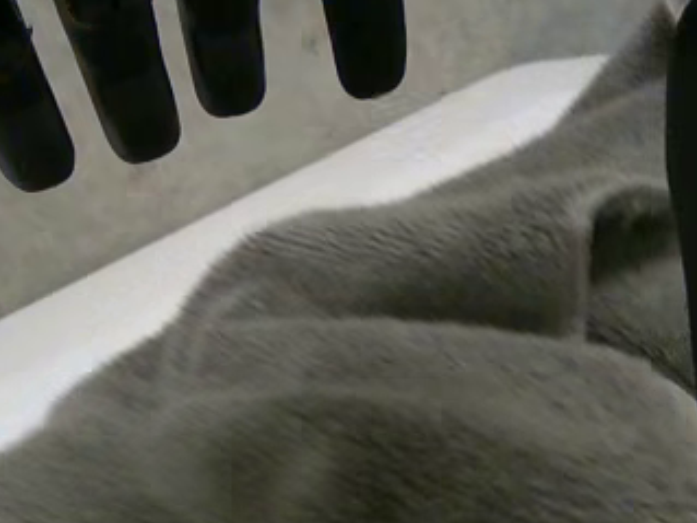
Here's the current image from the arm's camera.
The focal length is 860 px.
Q1. Which is the more distant of the point at column 149, row 257 and the point at column 453, row 108?
A1. the point at column 453, row 108

Q2. How far does the camera sit from the point at column 261, row 217?
A2. 29.2 in

Q3. In this photo, does the point at column 60, row 237 lie less than 22 in from the point the shot was taken from? (Y/N)
A3. N

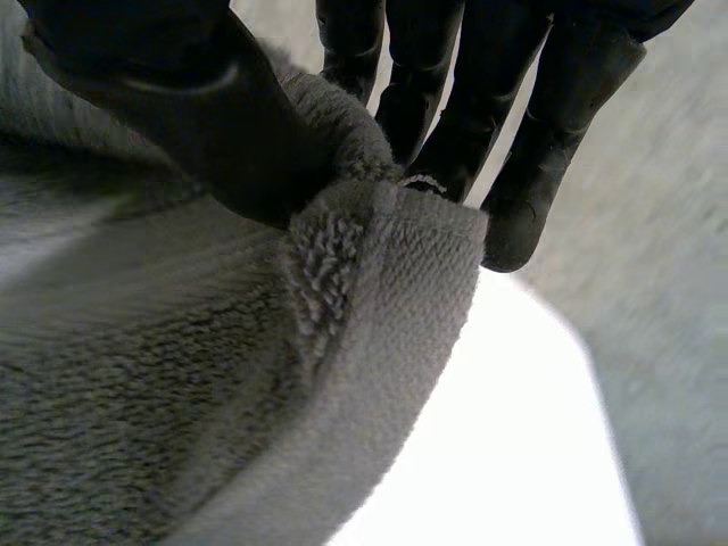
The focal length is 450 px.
Q4. Which is the more distant of the point at column 457, row 371 and the point at column 644, row 329?
A4. the point at column 644, row 329

Q5. How far does the camera sit from the point at column 579, row 191?
A5. 21.4 in

Q6. In this photo, does the point at column 633, row 344 lie less than 11 in from the point the shot was taken from? (Y/N)
A6. N

